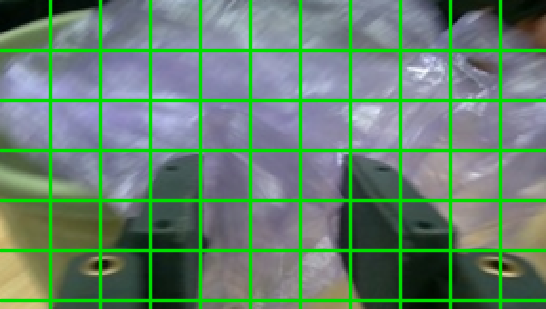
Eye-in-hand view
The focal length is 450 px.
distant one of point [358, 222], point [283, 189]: point [283, 189]
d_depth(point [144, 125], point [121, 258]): 8.9cm
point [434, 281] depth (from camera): 7.8cm
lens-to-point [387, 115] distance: 15.4cm
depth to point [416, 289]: 7.9cm
